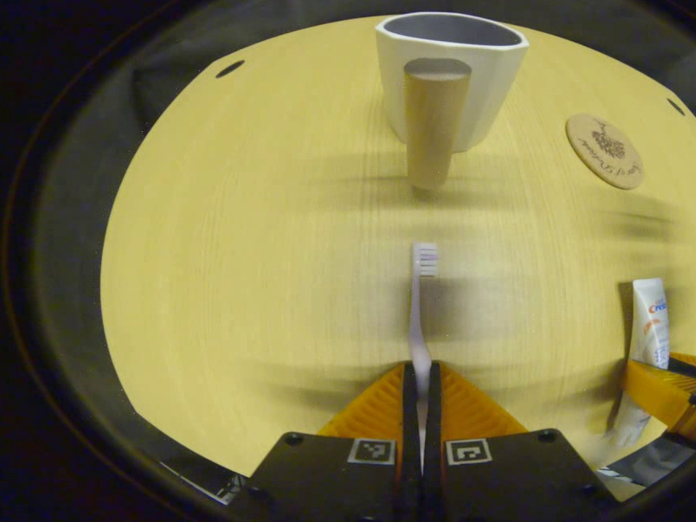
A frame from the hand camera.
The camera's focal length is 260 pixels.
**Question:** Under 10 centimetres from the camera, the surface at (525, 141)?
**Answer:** nope

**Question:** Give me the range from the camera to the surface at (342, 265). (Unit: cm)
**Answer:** 16.8

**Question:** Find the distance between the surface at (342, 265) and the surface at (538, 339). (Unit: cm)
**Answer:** 14.2

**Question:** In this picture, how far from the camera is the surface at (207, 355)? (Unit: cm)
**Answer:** 18.4

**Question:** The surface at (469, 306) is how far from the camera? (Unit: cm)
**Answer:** 14.3

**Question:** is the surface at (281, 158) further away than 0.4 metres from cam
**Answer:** nope

